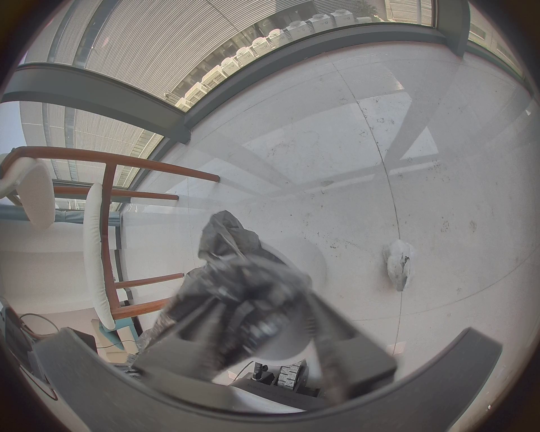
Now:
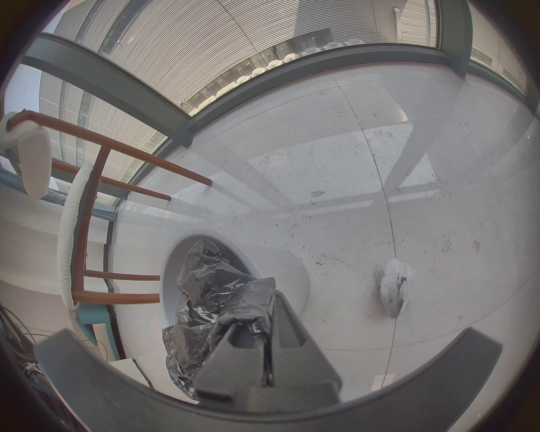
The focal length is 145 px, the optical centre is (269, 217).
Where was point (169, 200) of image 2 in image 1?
[177, 199]
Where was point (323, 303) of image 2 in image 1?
[338, 281]
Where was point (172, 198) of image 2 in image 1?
[180, 198]
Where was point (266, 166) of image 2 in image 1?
[274, 158]
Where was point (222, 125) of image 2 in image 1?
[220, 117]
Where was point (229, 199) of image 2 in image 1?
[241, 193]
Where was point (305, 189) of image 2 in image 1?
[315, 180]
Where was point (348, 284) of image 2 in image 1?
[360, 263]
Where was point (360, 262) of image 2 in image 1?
[369, 243]
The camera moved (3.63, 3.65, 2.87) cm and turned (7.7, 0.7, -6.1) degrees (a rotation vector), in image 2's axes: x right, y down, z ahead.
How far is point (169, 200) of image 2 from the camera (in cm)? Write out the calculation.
Same point in image 1: (177, 199)
Lens distortion: too large to triangulate
Estimated depth ≈ 68.5 cm
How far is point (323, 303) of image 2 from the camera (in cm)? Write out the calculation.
Same point in image 1: (338, 281)
Lens distortion: too large to triangulate
Estimated depth ≈ 30.0 cm
